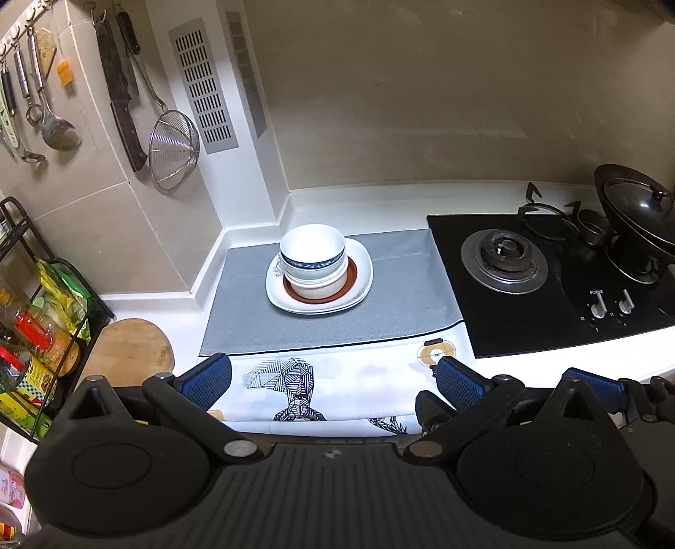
Question: How far off is the black stove at <549, 278> from whoever took this picture? Not visible? Then just say 'unknown'.
Answer: around 566mm

Question: Where in the image can you see the grey mat? Not visible? Then just say 'unknown'.
Answer: <405, 303>

Question: What's the length of the vector from the white counter at <346, 207> to point <259, 524>? Not visible? Then just say 'unknown'.
Answer: around 838mm

